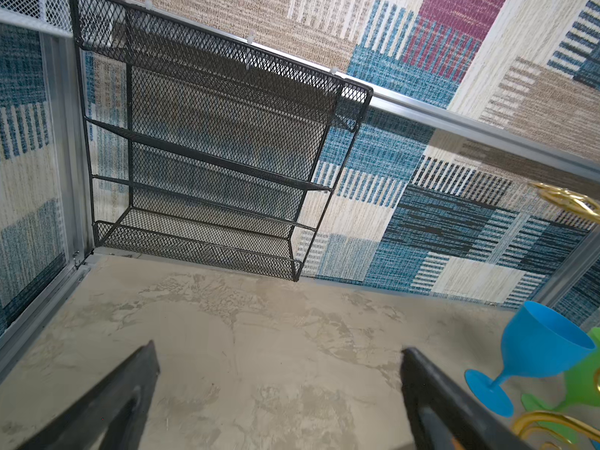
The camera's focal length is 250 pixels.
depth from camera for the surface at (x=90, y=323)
343 mm
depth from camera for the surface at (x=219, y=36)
340 mm
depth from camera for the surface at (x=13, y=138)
295 mm
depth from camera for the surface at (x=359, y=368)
438 mm
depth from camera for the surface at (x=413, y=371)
91 mm
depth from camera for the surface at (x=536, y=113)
540 mm
